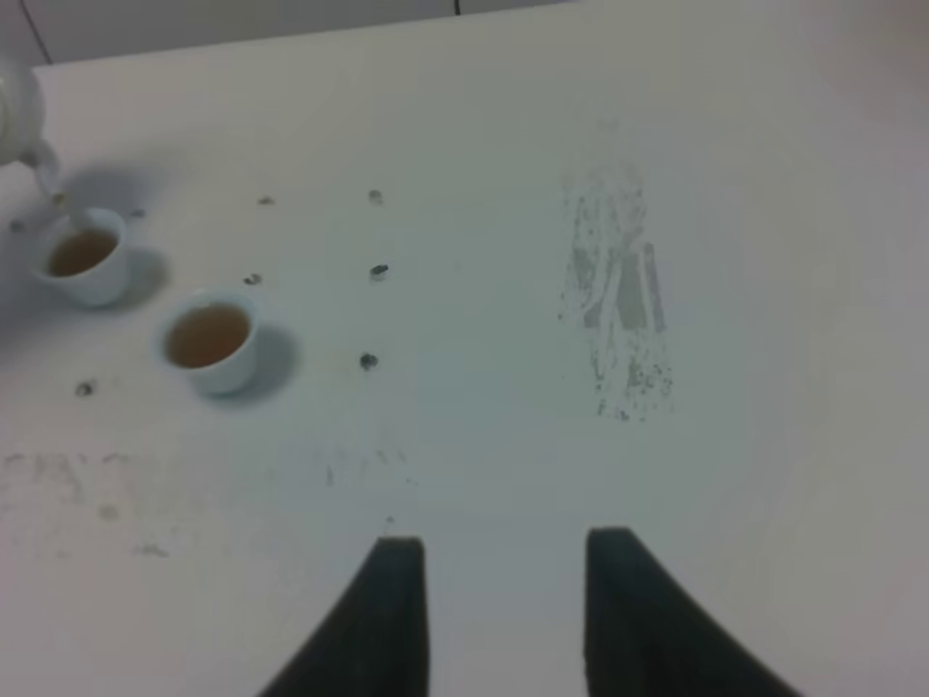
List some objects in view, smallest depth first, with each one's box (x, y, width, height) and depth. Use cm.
small white cup: [155, 290, 103, 105]; 45.4 cm
small white cup: [32, 208, 97, 98]; 50.8 cm

